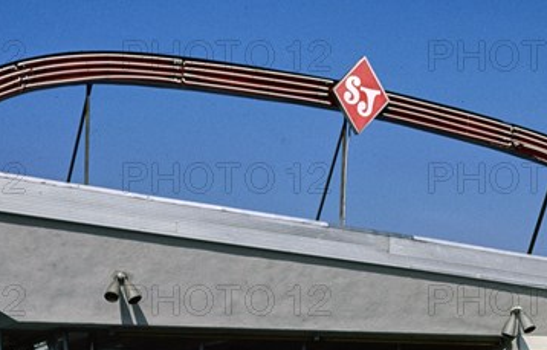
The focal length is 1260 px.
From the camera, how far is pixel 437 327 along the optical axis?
19666 millimetres

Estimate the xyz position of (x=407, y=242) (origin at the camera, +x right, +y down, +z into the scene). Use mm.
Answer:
(2050, 1031, 19310)

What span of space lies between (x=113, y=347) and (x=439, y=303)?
5.05 m

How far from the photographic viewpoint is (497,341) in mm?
20145

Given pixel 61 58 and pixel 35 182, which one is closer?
pixel 35 182

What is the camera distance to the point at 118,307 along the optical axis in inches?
705

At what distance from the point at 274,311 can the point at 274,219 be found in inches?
54.6

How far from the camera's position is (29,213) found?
16.9 m

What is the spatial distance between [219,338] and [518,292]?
484 cm

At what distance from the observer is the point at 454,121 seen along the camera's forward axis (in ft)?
78.6

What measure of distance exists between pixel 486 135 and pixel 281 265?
7388 millimetres

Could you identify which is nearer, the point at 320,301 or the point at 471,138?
the point at 320,301

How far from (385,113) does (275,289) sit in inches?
229

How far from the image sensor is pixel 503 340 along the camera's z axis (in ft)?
65.7

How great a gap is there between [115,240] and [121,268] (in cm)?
43

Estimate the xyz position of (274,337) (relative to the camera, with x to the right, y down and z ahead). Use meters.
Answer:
(0.01, 2.47, 19.19)

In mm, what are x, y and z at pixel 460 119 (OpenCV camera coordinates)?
(3558, -1045, 24008)

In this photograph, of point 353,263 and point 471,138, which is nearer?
point 353,263

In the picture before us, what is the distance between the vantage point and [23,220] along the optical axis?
17.0 meters

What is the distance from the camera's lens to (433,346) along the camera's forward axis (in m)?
20.3

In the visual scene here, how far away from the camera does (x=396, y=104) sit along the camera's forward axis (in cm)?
2336
